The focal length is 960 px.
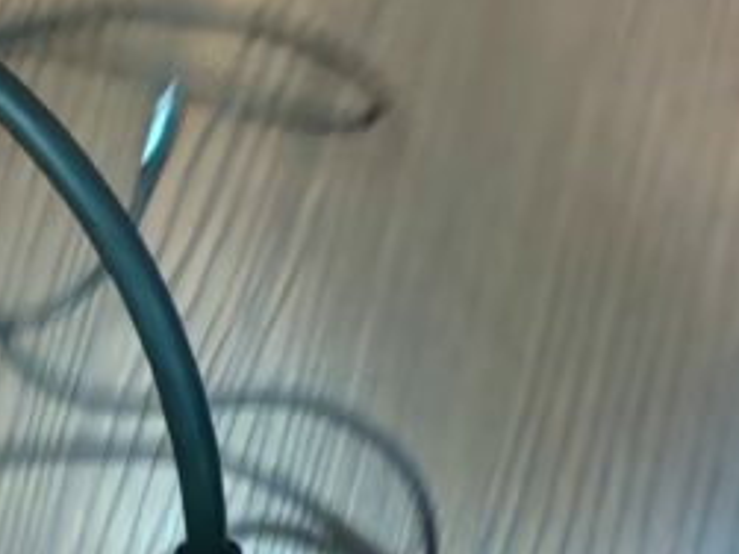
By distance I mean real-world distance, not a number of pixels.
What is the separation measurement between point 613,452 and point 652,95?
142 mm

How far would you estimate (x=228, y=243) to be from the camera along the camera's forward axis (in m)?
0.389

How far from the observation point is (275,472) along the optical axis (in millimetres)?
377

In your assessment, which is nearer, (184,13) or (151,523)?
(151,523)

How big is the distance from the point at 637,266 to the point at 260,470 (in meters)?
0.168

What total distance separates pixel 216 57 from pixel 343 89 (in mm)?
55

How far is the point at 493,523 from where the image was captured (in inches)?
14.86

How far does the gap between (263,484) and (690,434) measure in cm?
16.4

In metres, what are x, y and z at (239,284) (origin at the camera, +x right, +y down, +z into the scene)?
(-0.054, 0.003, 0.387)

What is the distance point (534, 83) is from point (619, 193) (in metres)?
0.055

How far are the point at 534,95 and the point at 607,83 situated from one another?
0.096 feet

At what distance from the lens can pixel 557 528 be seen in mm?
378

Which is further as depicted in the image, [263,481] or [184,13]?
[184,13]

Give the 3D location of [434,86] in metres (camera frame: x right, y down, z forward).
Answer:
(0.025, -0.078, 0.400)

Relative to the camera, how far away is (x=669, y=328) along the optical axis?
38.9 cm

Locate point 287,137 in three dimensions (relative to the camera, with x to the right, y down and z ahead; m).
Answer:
(-0.035, -0.058, 0.395)

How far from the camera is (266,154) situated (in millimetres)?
394

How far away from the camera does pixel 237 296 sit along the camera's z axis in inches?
15.19

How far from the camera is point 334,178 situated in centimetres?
39.3

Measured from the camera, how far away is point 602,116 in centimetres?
40.0
